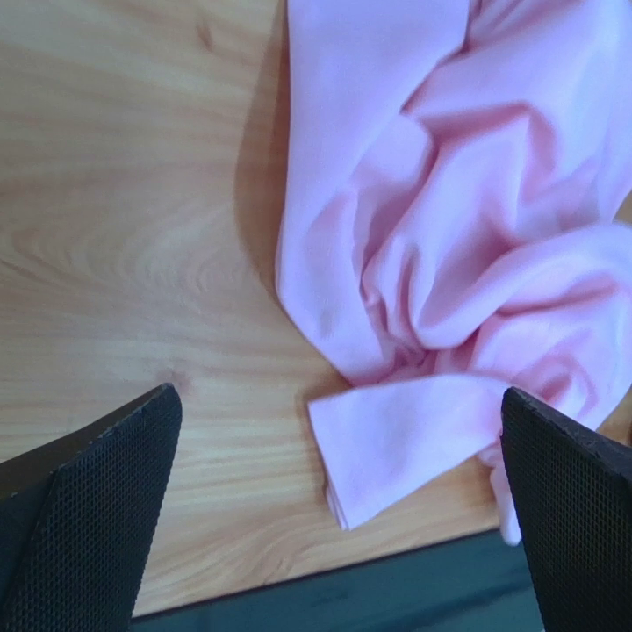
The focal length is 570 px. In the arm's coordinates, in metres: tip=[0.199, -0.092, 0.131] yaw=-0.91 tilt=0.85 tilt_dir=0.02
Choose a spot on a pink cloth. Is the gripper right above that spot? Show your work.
Pink cloth: at (487, 112)
Spot straight below the gripper: (185, 313)
Gap right in the picture ~ 0.133 m
Gap up in the picture ~ 0.088 m
Picture right, in the arm's axes = (cos(yaw), sin(yaw)) = (cos(-0.91), sin(-0.91)) = (0.614, -0.790)
Picture up, in the arm's axes = (-sin(yaw), cos(yaw)) = (0.790, 0.614)
Move = gap right * picture right + gap up * picture up = 0.133 * (0.614, -0.790) + 0.088 * (0.790, 0.614) = (0.151, -0.051) m
New position = tip + move = (0.199, -0.092) + (0.151, -0.051) = (0.350, -0.143) m
Length of the move = sqrt(0.151**2 + (-0.051)**2) = 0.159 m
Lined up (within 0.02 m)? 0.159 >= 0.02, so no
